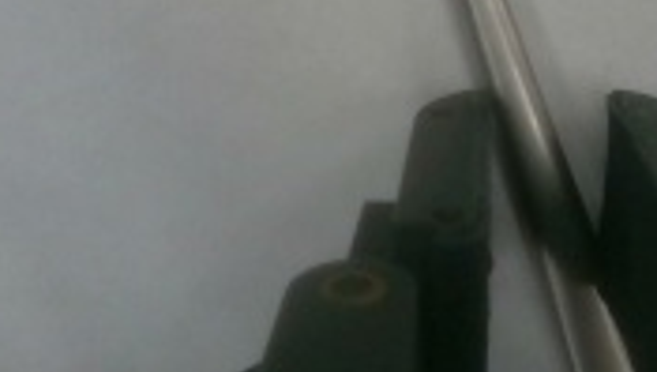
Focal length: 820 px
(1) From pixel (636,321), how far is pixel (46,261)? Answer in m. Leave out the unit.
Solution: 0.083
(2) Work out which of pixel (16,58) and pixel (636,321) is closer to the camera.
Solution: pixel (636,321)
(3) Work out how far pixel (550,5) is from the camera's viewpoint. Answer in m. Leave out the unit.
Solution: 0.105
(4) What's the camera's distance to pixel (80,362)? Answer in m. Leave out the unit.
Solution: 0.125
